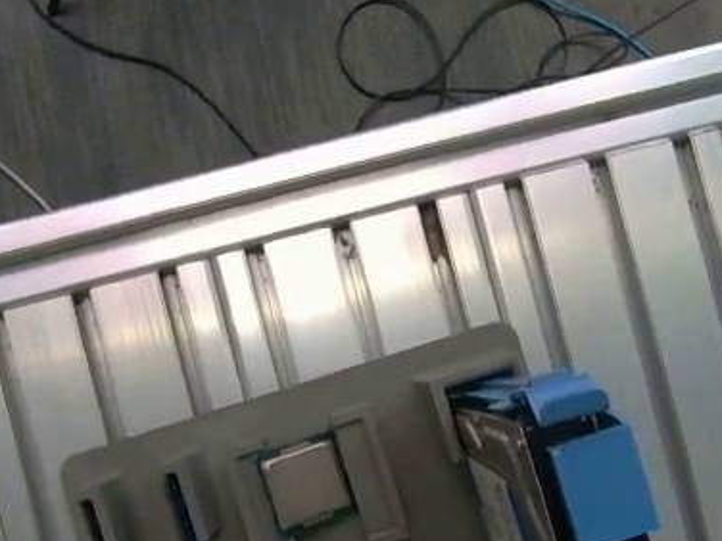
Between the blue carrier @ (596,476) and the square processor chip @ (308,488), the object deeper in the scene is the square processor chip.
The width of the square processor chip @ (308,488) is 3 centimeters.
